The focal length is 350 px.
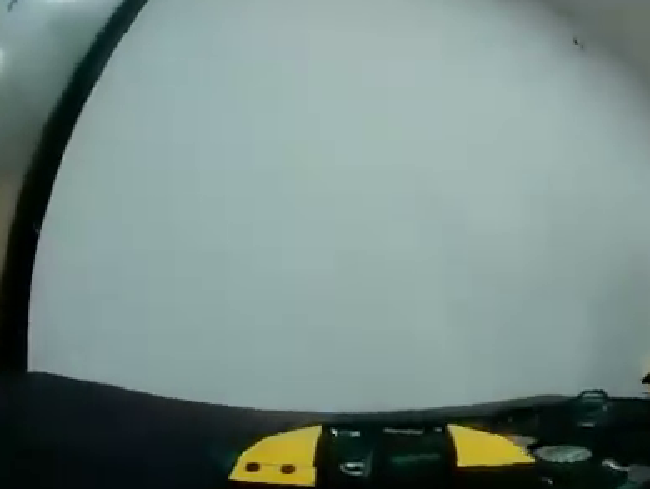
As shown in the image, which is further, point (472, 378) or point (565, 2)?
point (565, 2)

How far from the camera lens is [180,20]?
0.731 m

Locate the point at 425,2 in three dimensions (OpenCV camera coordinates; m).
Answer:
(0.288, -0.822, 0.947)

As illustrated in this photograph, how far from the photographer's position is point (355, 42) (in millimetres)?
827

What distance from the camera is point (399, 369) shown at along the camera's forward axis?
0.654 m

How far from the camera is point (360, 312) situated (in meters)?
0.665

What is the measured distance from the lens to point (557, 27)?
118.0cm

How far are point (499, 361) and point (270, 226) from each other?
0.584m

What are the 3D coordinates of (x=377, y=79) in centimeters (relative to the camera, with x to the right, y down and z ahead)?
(11.5, -41.5, 81.0)

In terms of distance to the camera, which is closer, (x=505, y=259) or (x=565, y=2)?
(x=505, y=259)

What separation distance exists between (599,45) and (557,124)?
1027 millimetres

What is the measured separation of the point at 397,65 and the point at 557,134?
1.943 ft

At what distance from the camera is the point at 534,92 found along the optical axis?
0.968 meters

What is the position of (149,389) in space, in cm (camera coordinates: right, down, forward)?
(-33.2, 24.8, 54.6)

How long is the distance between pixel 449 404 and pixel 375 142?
596 millimetres

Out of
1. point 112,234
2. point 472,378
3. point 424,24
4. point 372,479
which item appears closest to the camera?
point 372,479

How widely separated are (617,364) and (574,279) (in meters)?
0.370

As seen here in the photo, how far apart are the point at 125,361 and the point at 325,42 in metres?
0.840

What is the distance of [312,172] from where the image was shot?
0.713m

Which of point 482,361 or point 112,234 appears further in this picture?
point 482,361

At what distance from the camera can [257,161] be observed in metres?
0.693

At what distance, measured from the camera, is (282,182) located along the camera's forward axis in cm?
69.4

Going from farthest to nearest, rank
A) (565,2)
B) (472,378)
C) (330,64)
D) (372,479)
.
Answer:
(565,2), (330,64), (472,378), (372,479)
